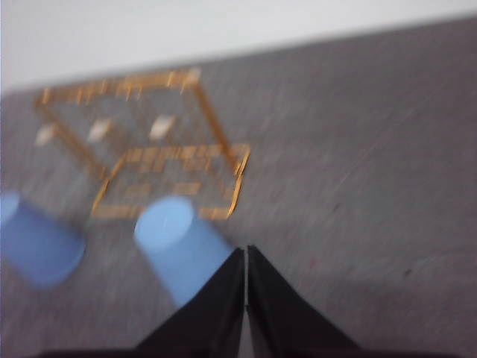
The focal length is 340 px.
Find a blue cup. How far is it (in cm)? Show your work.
Location: (182, 247)
Opposite edges: (152, 269), (204, 220)
Size in pixels = sqrt((204 - 152)^2 + (269 - 220)^2) = 71 px
True size: about 6.6 cm
Depth = focal length * true size / size in pixels = 340 * 6.6 / 71 = 31.6 cm
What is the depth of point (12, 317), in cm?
41.8
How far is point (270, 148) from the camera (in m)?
0.51
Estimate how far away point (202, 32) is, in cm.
74.4
